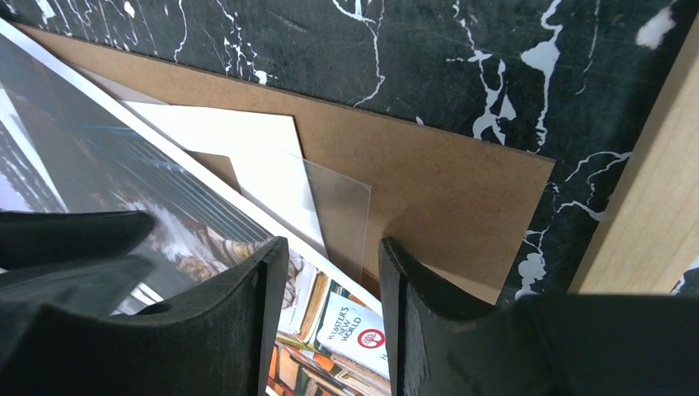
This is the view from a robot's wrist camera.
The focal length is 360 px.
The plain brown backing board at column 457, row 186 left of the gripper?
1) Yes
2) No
2) No
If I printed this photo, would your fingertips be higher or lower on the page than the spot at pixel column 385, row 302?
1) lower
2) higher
2) higher
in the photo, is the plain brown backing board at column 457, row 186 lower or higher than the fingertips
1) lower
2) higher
2) higher
